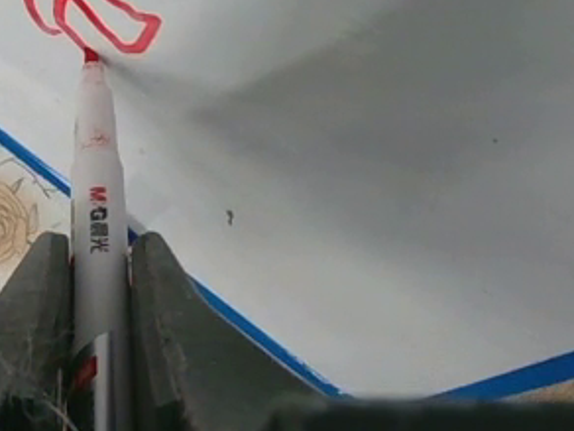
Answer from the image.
1. what is distance of the red marker seen at column 97, row 180 to the camera
A) 15.3 cm
B) 31.1 cm
A
2. camera to the whiteboard seen at column 447, row 18 distance pls
A) 20.3 cm
B) 30.6 cm
C) 9.0 cm
D) 13.5 cm
D
3. Tell me the distance from the camera to the surface at column 421, row 290.
A) 27.1 cm
B) 18.9 cm
C) 13.2 cm
D) 9.2 cm
B
4. When you look at this picture and think about how far things are from the camera, which would you say is nearer, the surface at column 0, row 298 or the surface at column 480, row 91?
A) the surface at column 480, row 91
B) the surface at column 0, row 298
B
5. Checking: how far is the surface at column 429, row 109 from my camera right now?
A) 26.5 cm
B) 4.8 cm
C) 8.5 cm
D) 15.0 cm
D
6. Distance between the whiteboard seen at column 447, row 18 and the red marker seen at column 97, row 180 please
A) 6.5 cm
B) 14.0 cm
A
